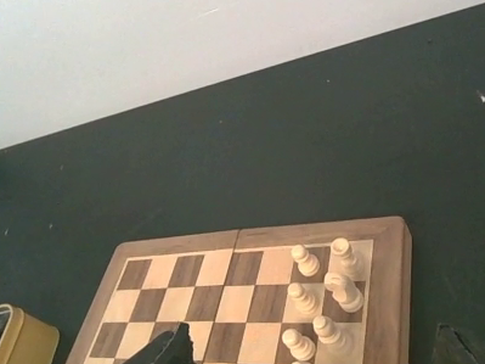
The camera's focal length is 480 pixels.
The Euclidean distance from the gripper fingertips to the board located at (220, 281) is 30.1 cm.
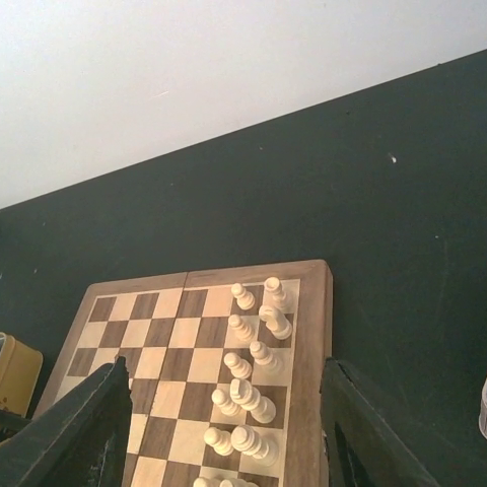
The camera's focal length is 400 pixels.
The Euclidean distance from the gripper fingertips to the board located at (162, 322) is 30.2 cm.
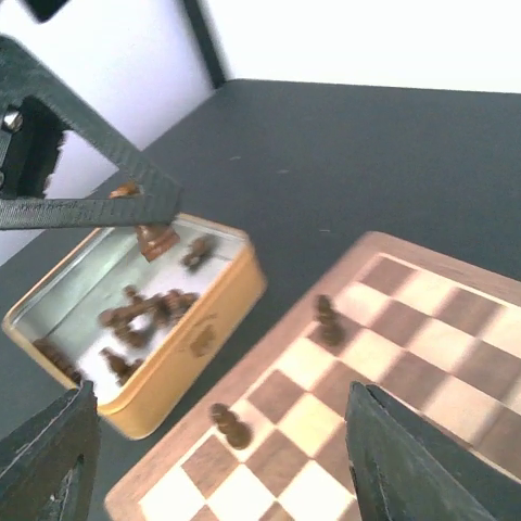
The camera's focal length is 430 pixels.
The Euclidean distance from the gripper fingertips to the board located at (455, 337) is 22.8 cm.
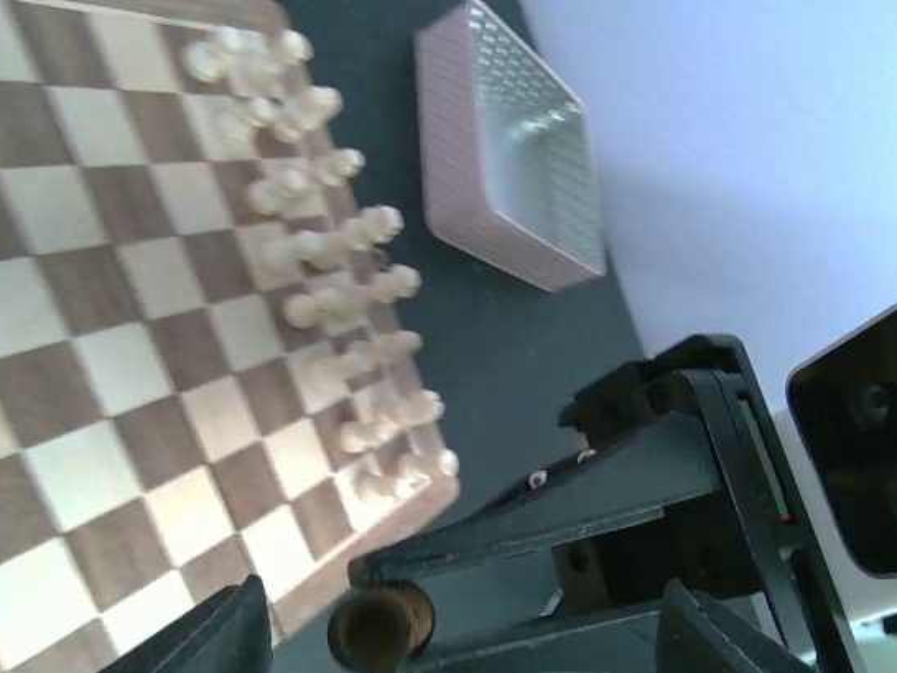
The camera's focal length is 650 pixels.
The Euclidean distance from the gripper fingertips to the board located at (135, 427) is 19.0 cm.
